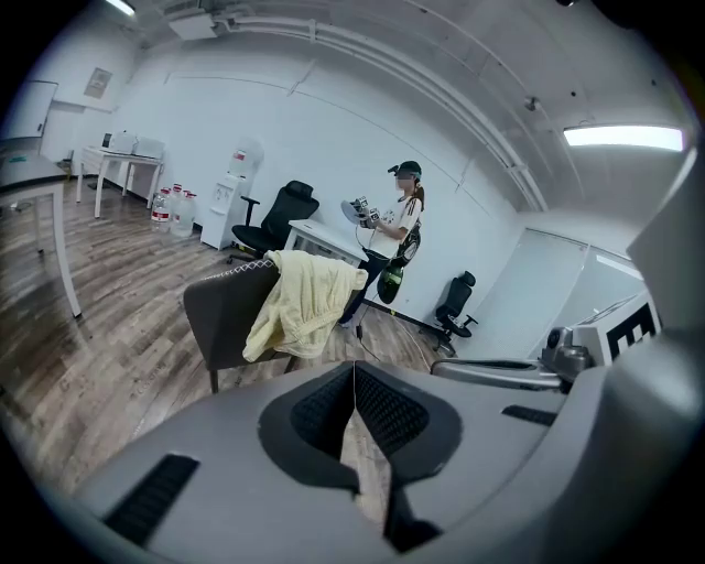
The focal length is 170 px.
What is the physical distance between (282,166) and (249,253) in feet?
3.64

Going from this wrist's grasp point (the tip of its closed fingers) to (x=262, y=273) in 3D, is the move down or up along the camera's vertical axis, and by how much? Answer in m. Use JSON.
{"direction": "up", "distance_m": 0.065}

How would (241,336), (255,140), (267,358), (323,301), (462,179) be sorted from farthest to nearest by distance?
(462,179)
(255,140)
(267,358)
(241,336)
(323,301)

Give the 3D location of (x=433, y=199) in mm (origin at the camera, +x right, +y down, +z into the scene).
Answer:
(1013, -1028, 1851)

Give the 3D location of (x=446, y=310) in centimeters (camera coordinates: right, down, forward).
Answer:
(136.2, 41.7, 221.0)

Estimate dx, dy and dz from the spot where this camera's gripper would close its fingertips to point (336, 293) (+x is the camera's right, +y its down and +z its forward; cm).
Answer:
(-3.8, -3.1, 18.8)

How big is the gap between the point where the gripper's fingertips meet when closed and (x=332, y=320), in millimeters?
187

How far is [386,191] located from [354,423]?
2.14 m

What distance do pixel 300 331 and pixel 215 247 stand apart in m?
2.03

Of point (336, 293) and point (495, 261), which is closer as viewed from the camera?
point (336, 293)

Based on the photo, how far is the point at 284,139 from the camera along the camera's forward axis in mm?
1458

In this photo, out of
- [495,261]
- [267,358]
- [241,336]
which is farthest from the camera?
[495,261]

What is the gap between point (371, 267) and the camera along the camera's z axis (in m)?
1.31

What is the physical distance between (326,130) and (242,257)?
167.8cm

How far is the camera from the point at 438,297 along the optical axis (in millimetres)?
2366

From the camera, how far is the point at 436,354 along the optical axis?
198.1cm

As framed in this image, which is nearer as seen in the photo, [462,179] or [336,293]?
[336,293]

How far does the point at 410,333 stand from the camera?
2169 millimetres

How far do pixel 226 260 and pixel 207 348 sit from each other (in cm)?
163.9

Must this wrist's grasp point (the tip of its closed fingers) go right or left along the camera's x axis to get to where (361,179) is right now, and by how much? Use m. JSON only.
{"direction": "right", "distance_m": 0.094}

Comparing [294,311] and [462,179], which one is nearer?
[294,311]

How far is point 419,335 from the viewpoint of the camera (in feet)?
7.38

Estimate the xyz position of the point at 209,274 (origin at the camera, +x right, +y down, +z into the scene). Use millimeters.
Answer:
(-1262, -58, 1202)

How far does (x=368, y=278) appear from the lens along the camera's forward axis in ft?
4.48

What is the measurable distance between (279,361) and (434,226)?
2203 mm

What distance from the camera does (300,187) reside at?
5.182ft

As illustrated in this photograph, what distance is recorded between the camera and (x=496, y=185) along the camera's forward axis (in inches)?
72.14
